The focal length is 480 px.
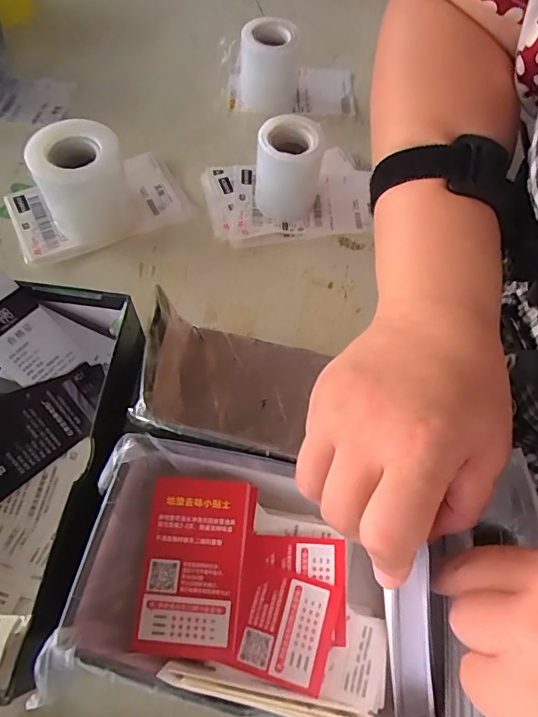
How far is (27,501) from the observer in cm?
28.2

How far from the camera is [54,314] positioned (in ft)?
1.05

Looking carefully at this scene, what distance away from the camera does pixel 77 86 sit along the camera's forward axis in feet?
1.64

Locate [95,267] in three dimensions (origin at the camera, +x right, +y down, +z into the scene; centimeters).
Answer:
(-14.1, -7.4, 38.8)

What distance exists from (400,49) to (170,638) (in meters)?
0.36

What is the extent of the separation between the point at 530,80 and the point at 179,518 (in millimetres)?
304

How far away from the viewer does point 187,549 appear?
0.870ft

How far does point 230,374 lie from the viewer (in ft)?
1.15

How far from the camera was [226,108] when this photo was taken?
49.3 cm

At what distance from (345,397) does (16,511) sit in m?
0.21

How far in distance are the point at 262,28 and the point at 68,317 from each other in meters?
0.33

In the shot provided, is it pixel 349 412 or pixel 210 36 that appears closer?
pixel 349 412

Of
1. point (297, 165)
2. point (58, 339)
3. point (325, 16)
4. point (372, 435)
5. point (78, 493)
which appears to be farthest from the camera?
point (325, 16)

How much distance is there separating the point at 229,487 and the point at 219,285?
6.84 inches

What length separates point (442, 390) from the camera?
19.8cm

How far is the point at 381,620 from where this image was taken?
0.27 meters

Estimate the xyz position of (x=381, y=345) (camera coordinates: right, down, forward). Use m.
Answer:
(0.053, -0.006, 0.227)

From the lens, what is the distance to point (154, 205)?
417 millimetres

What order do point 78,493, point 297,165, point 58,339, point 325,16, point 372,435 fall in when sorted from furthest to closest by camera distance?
point 325,16, point 297,165, point 58,339, point 78,493, point 372,435

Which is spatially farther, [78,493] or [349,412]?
[78,493]

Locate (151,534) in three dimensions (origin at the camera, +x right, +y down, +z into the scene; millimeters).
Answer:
(-66, 99, 269)

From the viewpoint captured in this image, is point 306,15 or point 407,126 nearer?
point 407,126

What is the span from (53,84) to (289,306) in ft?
1.10
